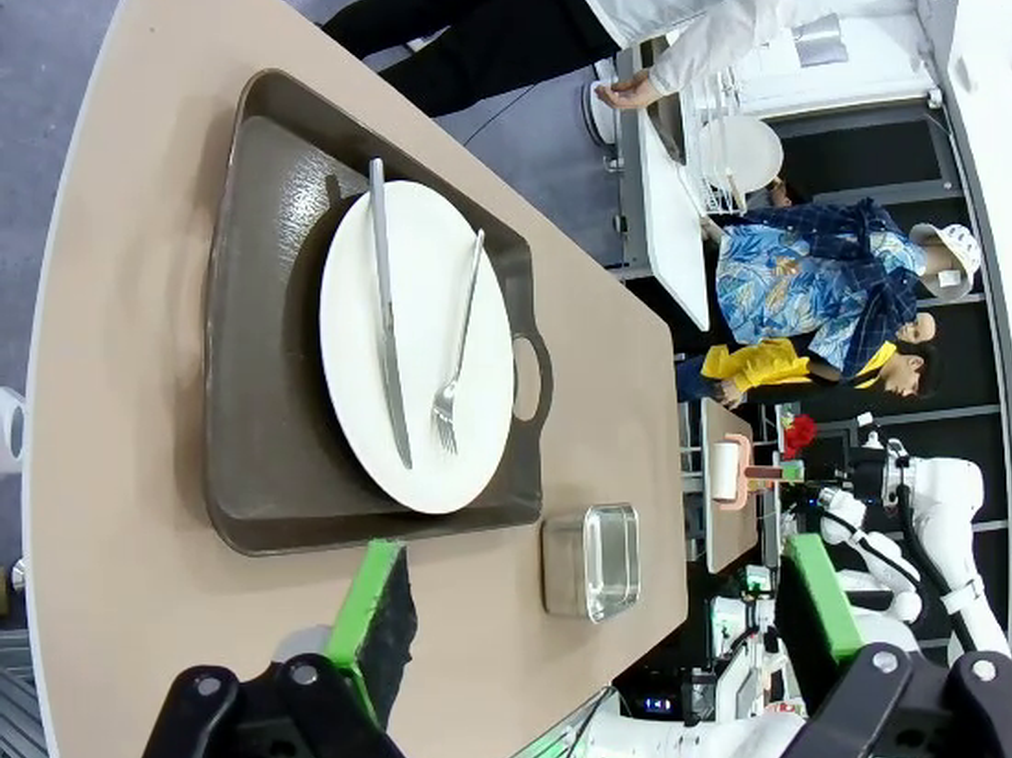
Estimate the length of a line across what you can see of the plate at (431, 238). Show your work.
Physical size: about 25.0 cm
Edges: (389, 183), (444, 511)
Size in pixels = sqrt((444 - 389)^2 + (511 - 183)^2) = 333 px
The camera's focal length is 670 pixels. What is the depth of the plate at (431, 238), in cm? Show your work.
Depth = focal length * physical size / size in pixels = 670 * 25.0 / 333 = 50.3 cm
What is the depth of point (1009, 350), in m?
3.872
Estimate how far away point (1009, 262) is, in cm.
387.3
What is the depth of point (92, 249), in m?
0.260
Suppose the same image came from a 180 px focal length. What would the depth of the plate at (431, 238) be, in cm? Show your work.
Depth = focal length * physical size / size in pixels = 180 * 25.0 / 333 = 13.5 cm
